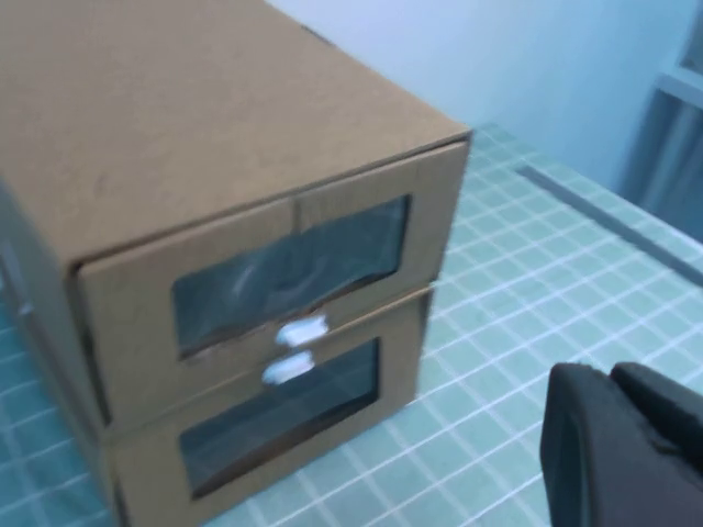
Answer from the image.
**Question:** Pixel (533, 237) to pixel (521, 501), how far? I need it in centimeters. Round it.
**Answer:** 38 centimeters.

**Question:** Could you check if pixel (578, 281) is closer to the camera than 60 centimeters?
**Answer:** No.

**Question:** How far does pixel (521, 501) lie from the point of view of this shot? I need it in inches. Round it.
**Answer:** 22 inches.

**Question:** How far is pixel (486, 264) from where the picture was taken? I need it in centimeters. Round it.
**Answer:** 81 centimeters.

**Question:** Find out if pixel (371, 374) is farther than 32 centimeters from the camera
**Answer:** Yes.

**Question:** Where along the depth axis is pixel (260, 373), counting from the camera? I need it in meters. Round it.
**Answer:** 0.48 meters.

